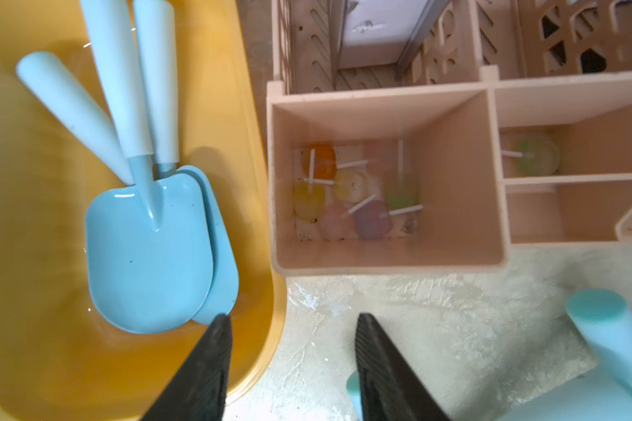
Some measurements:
In the plane perpendicular to the gripper's axis, the tool must move to align with the pale blue handle at column 152, row 9 by 0.089 metres left and 0.095 metres up.
The distance from the fingertips to the yellow box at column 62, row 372 is 0.152 metres.
The approach-axis offset between the TCP and the pale blue handle at column 152, row 9 is 0.137 metres.
